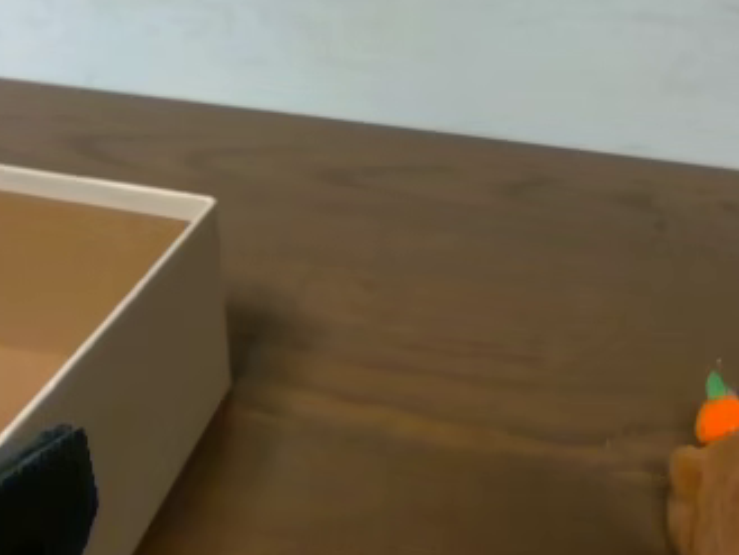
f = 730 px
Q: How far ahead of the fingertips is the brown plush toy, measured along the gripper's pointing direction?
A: 11.2 cm.
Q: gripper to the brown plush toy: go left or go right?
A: Right.
